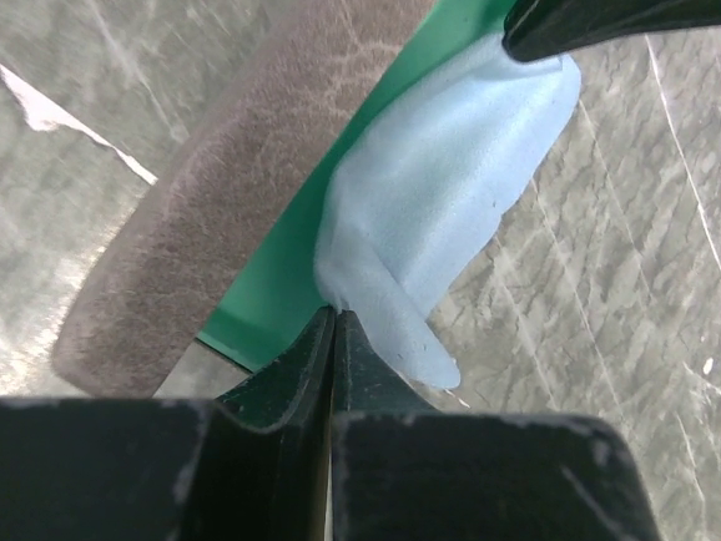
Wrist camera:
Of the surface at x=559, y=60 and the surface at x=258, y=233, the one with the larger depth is the surface at x=559, y=60.
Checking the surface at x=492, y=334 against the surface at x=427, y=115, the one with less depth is the surface at x=427, y=115.
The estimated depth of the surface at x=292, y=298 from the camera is seventeen centimetres.
